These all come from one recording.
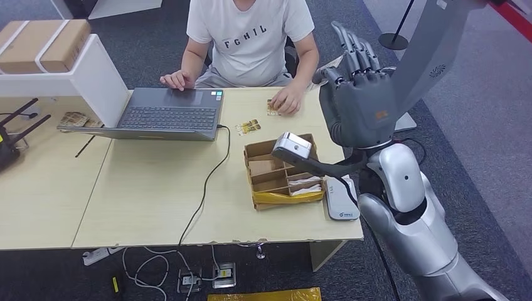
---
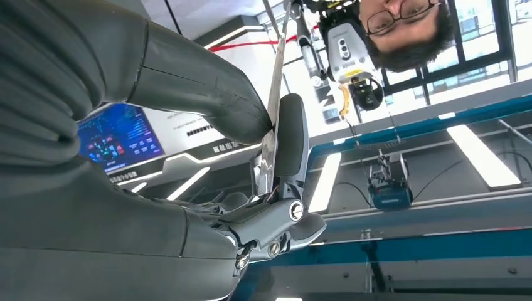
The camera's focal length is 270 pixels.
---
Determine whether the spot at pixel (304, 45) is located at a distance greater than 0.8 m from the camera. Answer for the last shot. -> yep
